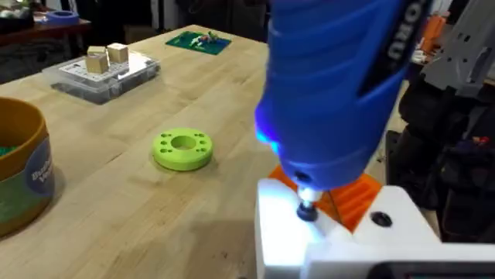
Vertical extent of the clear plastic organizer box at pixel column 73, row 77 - 1.4 inches.
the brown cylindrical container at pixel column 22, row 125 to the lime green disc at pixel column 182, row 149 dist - 7.8 inches.
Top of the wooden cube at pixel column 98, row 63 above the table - 2.5 inches.
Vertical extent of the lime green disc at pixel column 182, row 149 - 0.8 inches.
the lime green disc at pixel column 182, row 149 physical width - 3.3 inches.
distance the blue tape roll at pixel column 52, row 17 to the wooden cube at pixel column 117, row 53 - 37.0 inches.
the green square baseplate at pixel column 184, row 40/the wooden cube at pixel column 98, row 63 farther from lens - The green square baseplate.
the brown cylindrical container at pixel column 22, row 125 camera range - 12.8 inches.
